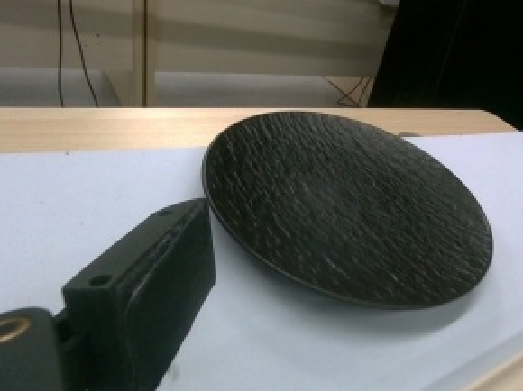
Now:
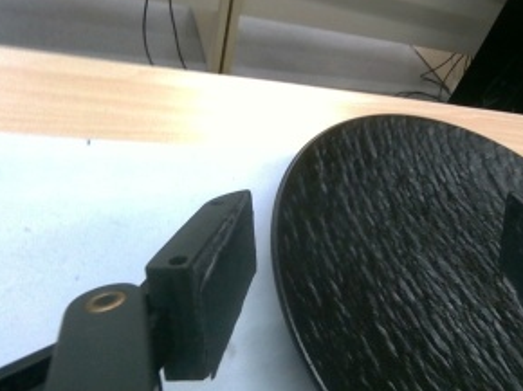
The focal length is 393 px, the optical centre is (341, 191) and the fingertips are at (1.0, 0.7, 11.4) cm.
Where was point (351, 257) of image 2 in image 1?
[257, 193]
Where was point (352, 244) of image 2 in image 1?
[258, 187]
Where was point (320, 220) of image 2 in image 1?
[234, 174]
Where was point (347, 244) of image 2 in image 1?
[254, 187]
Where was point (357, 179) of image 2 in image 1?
[258, 152]
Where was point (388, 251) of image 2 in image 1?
[284, 190]
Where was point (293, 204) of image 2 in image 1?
[214, 166]
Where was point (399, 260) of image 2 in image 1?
[292, 195]
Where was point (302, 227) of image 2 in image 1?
[222, 177]
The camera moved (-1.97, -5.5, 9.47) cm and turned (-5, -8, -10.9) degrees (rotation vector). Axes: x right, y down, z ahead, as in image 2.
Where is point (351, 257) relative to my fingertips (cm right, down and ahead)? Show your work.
Same point in image 1: (257, 193)
Lens distortion: small
Corrected for the turn = (257, 193) rotated by (5, 8, 10.9) degrees = (317, 149)
Shift in y = 149 - 257 = -108 px
Pixels from centre = 149 - 191 = -42 px
Depth = (focal length * move down - pixels from centre * move ahead) / shift = (393 * (-5.5) - (-42) * 9.47) / (-108) = (-2161.5 - (-397.74)) / (-108) = -1763.76 / (-108) = 16.3 cm
Right of the camera = (x - centre x) * depth / focal length = (351 - 341) * 16.3 / 393 = 0.4 cm
Down from the camera = (y - centre y) * depth / focal length = (257 - 191) * 16.3 / 393 = 2.7 cm
Offset = (right, down, depth) - fingertips = (0.4, 2.7, 16.3) - (1.0, 0.7, 11.4) = (-0.6, 2.0, 4.9) cm
Between the fingers? no
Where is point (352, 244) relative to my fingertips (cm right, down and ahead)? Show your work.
Same point in image 1: (258, 187)
Lens distortion: small
Corrected for the turn = (258, 187) rotated by (5, 8, 10.9) degrees = (319, 143)
Shift in y = 143 - 244 = -101 px
Pixels from centre = 143 - 191 = -48 px
Depth = (focal length * move down - pixels from centre * move ahead) / shift = (393 * (-5.5) - (-48) * 9.47) / (-101) = (-2161.5 - (-454.56)) / (-101) = -1706.94 / (-101) = 16.9 cm
Right of the camera = (x - centre x) * depth / focal length = (352 - 341) * 16.9 / 393 = 0.5 cm
Down from the camera = (y - centre y) * depth / focal length = (244 - 191) * 16.9 / 393 = 2.3 cm
Offset = (right, down, depth) - fingertips = (0.5, 2.3, 16.9) - (1.0, 0.7, 11.4) = (-0.5, 1.6, 5.5) cm
Between the fingers? no
